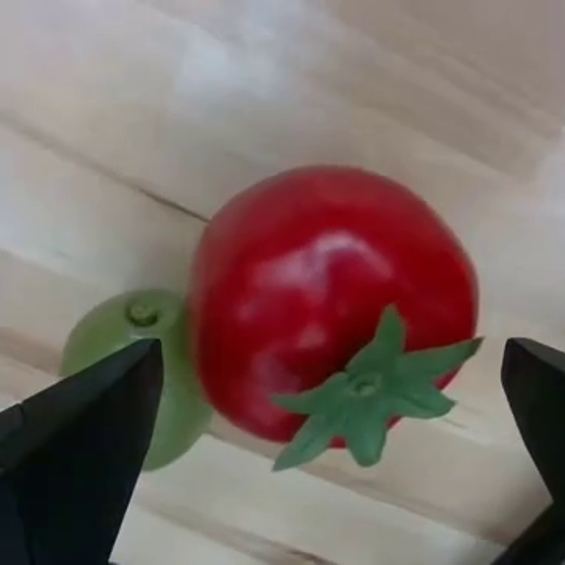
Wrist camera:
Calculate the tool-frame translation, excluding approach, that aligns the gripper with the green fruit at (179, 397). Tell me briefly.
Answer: It's 1.7 in left and 1.0 in down.
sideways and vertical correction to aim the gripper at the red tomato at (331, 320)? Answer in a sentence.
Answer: Pointing the fingers straight at the red tomato at (331, 320) calls for a shift of 0.2 in left and 0.5 in up.
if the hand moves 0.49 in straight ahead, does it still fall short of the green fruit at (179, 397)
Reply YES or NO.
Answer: YES
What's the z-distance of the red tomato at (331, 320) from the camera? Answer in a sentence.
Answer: The camera is separated from the red tomato at (331, 320) by 4.0 in.
